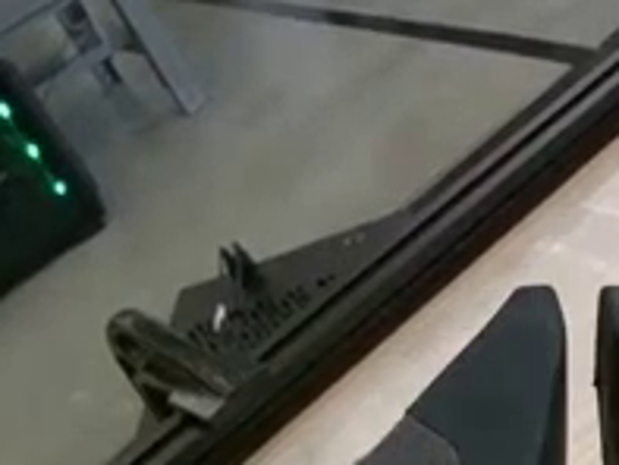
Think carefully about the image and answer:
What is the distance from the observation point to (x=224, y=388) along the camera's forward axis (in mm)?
353

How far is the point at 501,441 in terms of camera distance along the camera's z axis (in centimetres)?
6.9

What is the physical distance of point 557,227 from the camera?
39.8 centimetres

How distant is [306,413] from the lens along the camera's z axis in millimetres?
387

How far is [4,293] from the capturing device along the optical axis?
2.415 meters

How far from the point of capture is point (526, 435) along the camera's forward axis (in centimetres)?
7.0

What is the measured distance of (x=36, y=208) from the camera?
2397 mm

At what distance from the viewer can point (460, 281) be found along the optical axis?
1.325 ft

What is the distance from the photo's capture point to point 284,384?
0.375 meters
